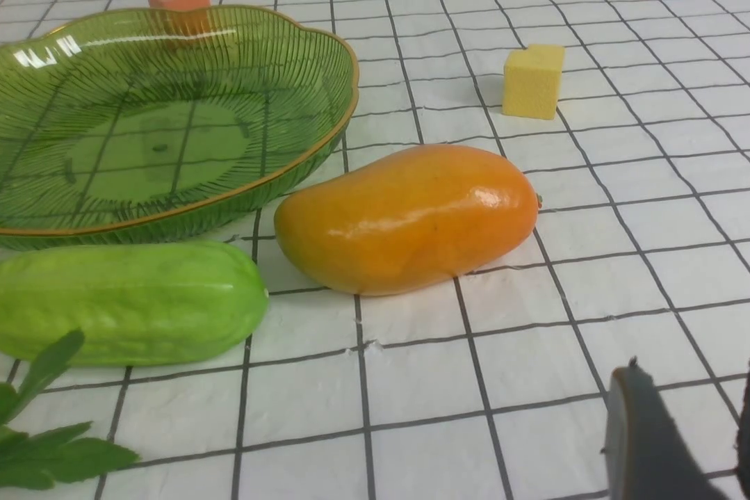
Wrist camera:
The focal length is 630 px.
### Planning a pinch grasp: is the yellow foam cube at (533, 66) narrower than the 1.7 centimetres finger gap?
no

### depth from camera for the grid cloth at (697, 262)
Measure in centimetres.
31.5 centimetres

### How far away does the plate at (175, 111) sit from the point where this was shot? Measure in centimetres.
42.6 centimetres

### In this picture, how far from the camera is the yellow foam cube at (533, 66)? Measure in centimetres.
40.0 centimetres

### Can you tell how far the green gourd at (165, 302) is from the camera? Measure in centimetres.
24.0 centimetres

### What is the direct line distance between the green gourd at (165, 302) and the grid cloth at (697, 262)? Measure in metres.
0.243 metres

